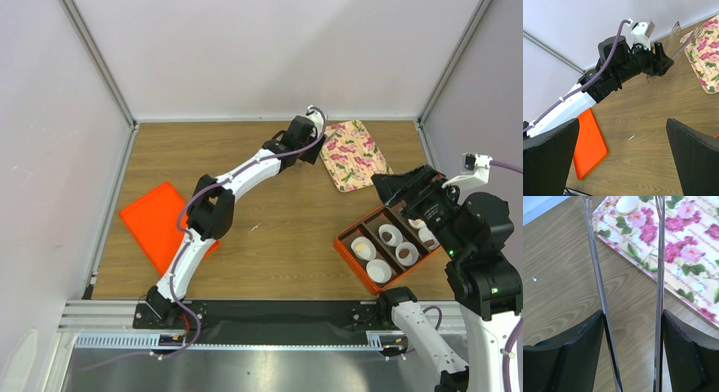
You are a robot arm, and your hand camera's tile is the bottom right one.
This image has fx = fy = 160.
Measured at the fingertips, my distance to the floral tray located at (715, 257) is 18.4 cm.
